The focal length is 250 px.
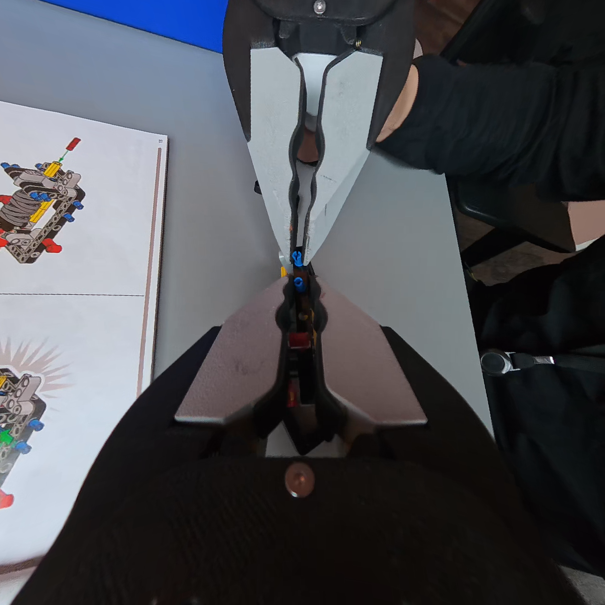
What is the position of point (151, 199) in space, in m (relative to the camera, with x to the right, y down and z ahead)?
(-0.109, -0.074, 0.182)

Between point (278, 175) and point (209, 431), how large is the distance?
0.382 ft

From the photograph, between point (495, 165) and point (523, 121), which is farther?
point (495, 165)

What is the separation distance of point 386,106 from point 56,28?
0.898ft

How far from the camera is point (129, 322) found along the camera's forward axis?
0.156 metres

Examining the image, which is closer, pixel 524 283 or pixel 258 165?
pixel 258 165

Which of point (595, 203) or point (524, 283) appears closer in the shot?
point (524, 283)

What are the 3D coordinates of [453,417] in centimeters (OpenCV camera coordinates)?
(3.9, 2.9, 6.5)

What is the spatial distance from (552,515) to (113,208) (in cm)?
45.9

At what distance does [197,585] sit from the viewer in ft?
0.125

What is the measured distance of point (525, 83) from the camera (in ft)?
0.803

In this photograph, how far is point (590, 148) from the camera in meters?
0.251

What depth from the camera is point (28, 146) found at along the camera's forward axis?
16.5 cm

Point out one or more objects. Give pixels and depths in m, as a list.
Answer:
- black lego beam assembly (299, 314): 0.134 m
- open instruction booklet (82, 294): 0.152 m
- grey table (386, 262): 0.245 m

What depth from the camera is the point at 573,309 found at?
25.4cm

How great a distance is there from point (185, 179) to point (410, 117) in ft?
0.702

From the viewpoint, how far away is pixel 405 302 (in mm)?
238

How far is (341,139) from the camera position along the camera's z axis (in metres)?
0.124
